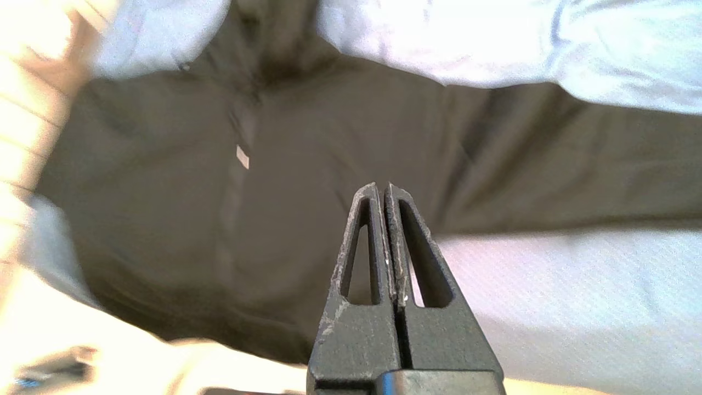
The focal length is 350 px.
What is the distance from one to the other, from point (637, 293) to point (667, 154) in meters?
0.166

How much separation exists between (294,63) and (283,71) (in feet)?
0.081

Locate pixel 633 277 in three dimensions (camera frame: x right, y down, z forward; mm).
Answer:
(294, 79, 361)

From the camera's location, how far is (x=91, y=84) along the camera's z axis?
60.3 centimetres

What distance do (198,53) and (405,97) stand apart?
0.357 m

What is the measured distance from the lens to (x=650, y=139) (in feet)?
1.346

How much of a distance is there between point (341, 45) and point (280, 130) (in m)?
0.182

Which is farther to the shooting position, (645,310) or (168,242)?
(168,242)

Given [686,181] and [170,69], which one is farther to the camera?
[170,69]

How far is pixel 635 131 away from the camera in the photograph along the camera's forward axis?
0.420m

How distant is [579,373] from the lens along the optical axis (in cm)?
35.5

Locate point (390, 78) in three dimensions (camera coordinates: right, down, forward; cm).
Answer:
(5.9, -18.0, 52.0)

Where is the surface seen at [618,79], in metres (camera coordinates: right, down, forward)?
(0.365, -0.165, 0.474)

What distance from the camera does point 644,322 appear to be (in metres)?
0.348

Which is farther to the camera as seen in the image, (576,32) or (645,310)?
(576,32)

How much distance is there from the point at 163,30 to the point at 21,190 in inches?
13.80

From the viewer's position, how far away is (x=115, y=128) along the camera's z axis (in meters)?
0.565

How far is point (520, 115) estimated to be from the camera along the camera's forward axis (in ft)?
1.435

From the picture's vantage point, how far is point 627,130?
0.423 metres

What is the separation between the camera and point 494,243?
413 millimetres

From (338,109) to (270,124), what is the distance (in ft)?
0.353
